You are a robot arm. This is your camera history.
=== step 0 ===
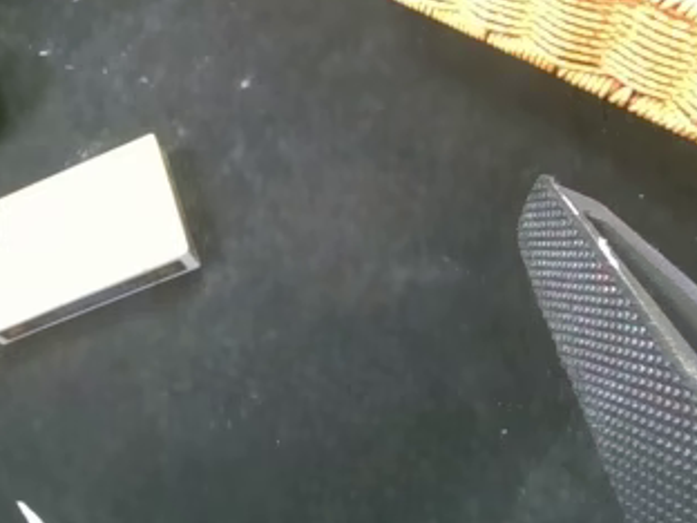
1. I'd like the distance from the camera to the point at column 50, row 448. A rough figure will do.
about 280 millimeters
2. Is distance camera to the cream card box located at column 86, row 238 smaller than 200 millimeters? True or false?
false
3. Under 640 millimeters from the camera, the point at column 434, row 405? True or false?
true
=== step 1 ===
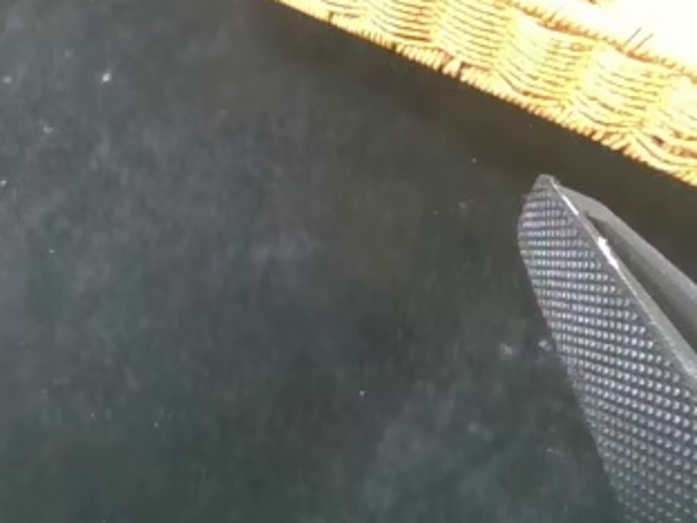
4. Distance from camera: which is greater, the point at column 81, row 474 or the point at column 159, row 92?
the point at column 159, row 92
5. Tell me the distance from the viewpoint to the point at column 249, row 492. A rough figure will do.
about 264 millimeters
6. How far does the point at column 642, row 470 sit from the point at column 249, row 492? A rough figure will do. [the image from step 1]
about 191 millimeters
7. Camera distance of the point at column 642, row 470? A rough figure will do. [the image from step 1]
about 97 millimeters
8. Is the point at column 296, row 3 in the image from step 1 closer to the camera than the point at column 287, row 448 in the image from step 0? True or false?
false
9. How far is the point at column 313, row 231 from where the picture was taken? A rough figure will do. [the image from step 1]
about 296 millimeters
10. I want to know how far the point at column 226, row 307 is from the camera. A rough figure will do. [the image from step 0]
about 295 millimeters
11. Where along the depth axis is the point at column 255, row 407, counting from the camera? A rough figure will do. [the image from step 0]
about 279 millimeters
